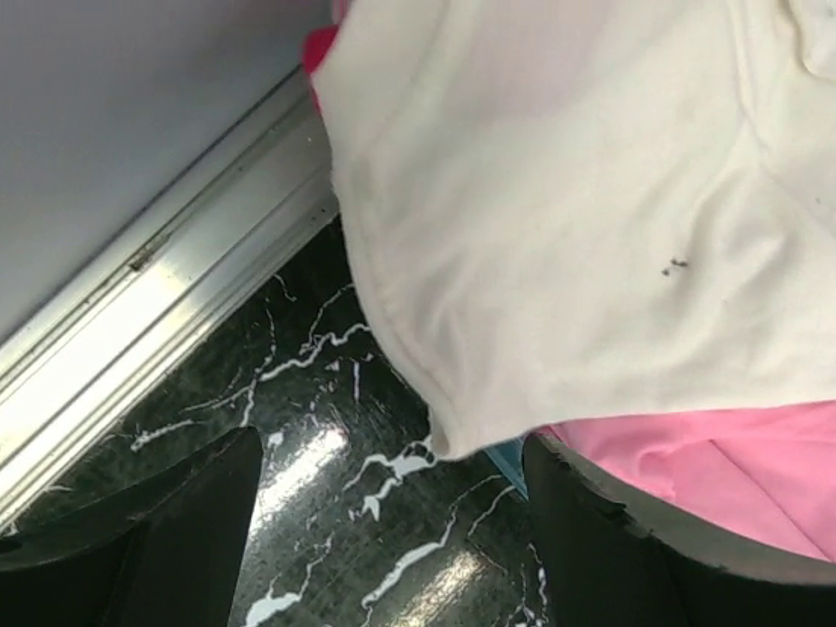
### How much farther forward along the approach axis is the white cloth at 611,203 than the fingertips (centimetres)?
8.1 cm

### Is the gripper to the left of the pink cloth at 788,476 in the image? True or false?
true

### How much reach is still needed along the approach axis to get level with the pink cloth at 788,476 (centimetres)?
3.4 cm

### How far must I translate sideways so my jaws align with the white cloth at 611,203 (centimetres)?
6.9 cm right

